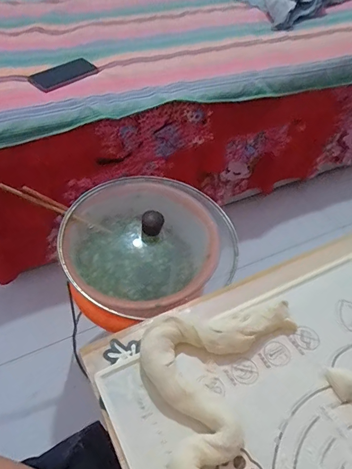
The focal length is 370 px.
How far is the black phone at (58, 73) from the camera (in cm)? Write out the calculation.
Edges: (33, 85), (93, 64)
Actual span across the line of sight ≈ 15.8 cm
Span in pixels = √((93 − 33)² + (85 − 64)²) = 64 px
Distance = focal length × actual span / span in pixels = 370 × 15.8 / 64 = 91.3 cm
